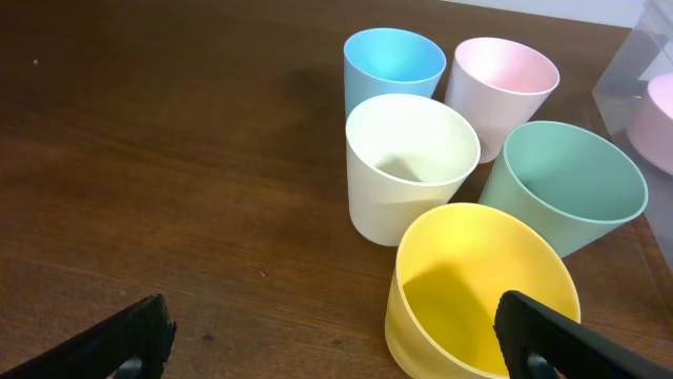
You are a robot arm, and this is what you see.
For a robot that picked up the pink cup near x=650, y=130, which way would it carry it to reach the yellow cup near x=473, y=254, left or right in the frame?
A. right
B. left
B
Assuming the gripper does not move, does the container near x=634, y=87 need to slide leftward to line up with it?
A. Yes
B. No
A
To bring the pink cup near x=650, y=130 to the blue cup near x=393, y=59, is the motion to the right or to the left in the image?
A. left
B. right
A
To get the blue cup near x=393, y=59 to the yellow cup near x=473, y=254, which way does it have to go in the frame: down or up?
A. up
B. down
B
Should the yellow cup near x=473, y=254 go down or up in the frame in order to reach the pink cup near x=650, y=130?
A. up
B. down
A
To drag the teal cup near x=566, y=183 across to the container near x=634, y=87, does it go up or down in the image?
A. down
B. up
B
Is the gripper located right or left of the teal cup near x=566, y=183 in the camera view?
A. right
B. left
B
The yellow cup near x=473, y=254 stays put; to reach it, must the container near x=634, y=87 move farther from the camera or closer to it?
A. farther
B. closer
B
